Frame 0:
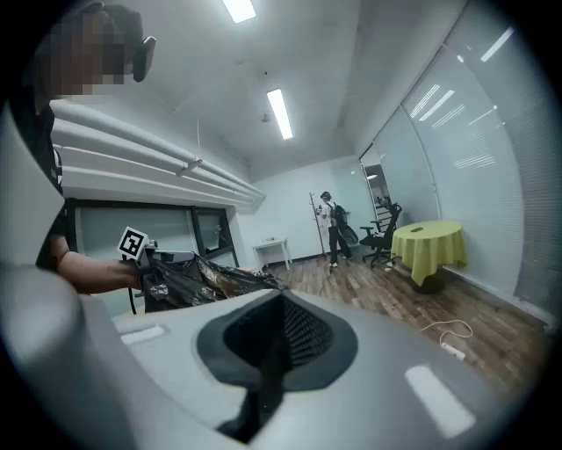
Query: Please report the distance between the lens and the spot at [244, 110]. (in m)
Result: Around 2.03 meters
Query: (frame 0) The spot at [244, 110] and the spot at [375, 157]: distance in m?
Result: Around 2.99 meters
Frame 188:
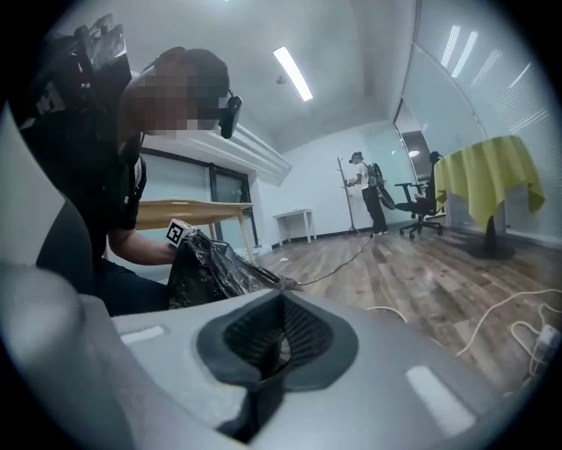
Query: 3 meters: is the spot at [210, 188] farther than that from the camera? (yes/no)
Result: No
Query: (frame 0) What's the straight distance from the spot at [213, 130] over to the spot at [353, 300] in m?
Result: Around 3.91 meters
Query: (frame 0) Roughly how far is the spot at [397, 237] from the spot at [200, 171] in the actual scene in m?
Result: Around 2.55 meters
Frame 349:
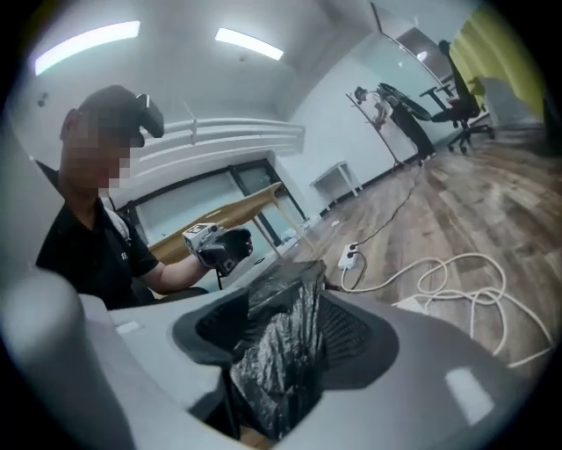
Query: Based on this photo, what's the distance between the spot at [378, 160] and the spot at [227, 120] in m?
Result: Around 2.83 meters
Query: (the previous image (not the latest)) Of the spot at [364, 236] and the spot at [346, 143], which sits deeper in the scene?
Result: The spot at [346, 143]
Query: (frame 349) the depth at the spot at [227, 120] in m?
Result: Around 1.55 meters
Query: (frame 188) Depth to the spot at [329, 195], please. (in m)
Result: Around 3.04 meters
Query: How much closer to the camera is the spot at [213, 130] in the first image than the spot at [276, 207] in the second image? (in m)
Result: 1.13 meters
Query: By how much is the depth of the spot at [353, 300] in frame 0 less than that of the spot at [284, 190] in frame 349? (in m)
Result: 1.45 meters
